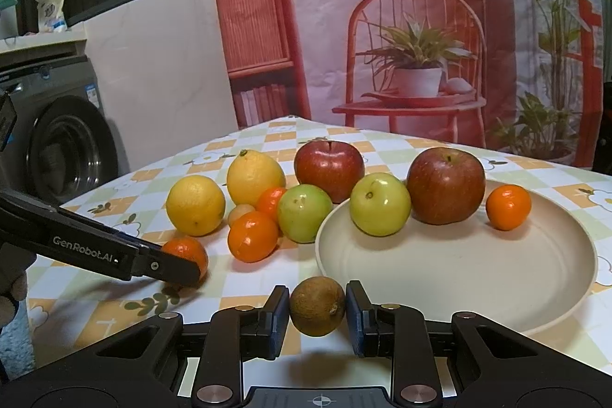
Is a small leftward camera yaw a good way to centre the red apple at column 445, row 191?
no
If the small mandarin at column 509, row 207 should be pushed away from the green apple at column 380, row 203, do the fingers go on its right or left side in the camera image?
left
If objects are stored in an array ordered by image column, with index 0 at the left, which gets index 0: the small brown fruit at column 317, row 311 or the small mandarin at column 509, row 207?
the small brown fruit
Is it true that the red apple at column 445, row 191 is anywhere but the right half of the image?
no
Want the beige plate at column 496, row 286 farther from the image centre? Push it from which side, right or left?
left
